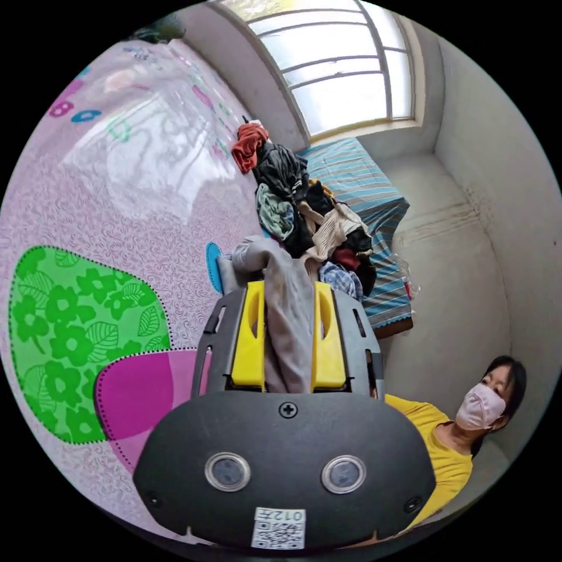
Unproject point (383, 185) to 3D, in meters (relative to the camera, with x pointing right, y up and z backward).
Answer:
(0.808, 0.795, -1.023)

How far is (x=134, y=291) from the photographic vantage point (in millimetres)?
97

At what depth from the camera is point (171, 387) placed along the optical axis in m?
0.096

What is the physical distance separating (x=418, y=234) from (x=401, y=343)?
1.093m

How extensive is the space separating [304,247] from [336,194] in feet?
2.811

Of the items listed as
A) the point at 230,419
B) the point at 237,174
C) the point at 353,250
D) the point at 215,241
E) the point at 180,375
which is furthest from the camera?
the point at 353,250

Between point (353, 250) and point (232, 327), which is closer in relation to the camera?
point (232, 327)

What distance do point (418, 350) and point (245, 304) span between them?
1800 millimetres

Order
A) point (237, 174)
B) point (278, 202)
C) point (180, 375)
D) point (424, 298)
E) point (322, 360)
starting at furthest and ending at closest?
point (424, 298)
point (278, 202)
point (237, 174)
point (180, 375)
point (322, 360)

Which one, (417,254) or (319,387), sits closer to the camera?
(319,387)

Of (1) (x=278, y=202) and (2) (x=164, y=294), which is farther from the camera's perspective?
(1) (x=278, y=202)

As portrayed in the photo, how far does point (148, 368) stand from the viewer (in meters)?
0.087

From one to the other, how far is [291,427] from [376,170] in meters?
1.634

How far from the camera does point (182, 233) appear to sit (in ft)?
0.530

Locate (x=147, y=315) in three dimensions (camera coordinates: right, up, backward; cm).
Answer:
(-10.6, -2.3, -10.2)

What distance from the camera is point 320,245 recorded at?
2.326 feet

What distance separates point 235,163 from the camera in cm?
37.7

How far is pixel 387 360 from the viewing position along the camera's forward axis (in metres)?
1.283

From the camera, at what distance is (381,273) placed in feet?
3.418

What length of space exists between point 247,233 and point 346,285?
478mm

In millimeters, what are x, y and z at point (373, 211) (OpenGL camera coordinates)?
(689, 554, -1059)

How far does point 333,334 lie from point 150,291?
14.0cm

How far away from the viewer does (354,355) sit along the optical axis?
70 millimetres
